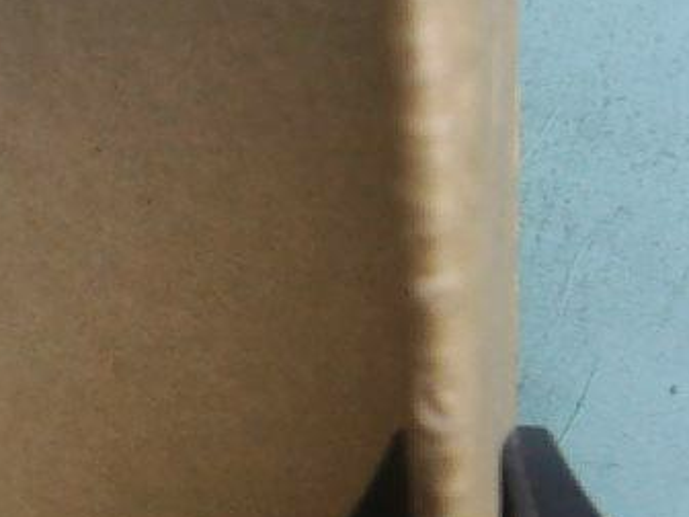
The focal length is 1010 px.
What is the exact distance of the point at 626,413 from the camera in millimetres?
385

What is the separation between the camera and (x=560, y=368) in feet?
1.286

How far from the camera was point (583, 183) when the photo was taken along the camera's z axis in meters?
0.409

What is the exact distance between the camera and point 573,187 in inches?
16.09

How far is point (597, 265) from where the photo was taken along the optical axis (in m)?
0.400

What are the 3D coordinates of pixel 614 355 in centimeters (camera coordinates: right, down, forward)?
(10.6, 3.8, 39.1)

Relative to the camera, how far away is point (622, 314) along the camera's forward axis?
0.394 m

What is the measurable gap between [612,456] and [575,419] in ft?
0.064

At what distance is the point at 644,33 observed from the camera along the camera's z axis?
1.377ft

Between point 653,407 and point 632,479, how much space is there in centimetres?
2.9

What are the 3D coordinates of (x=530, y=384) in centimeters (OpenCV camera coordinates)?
(7.2, 4.9, 39.2)

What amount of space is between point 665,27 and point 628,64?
23 mm

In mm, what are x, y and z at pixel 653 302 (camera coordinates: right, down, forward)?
(123, 18, 394)

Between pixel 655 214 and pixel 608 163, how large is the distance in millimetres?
29

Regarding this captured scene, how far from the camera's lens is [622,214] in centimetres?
40.4

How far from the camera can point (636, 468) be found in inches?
14.95

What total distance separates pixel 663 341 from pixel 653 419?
3.1 centimetres
